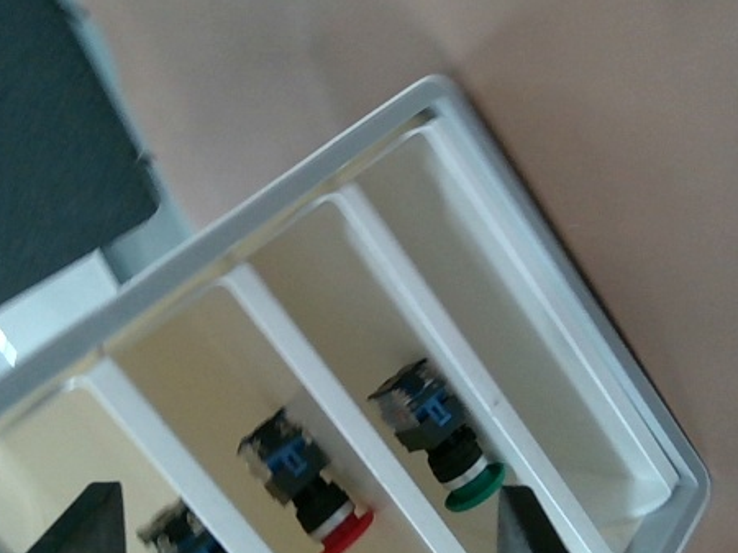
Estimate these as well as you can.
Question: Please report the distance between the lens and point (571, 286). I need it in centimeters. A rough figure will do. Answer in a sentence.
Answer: In camera coordinates, point (571, 286) has a depth of 34 cm.

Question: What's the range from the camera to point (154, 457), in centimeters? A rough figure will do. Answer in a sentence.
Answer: Looking through the camera, point (154, 457) is about 23 cm away.

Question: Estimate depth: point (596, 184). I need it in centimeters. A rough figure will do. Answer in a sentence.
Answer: Point (596, 184) has a depth from the camera of 31 cm.

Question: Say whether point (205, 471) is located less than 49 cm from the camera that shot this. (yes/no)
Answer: yes

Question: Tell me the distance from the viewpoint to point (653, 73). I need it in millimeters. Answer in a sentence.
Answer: The estimated depth of point (653, 73) from the camera is 264 mm.

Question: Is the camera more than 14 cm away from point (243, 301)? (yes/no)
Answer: yes

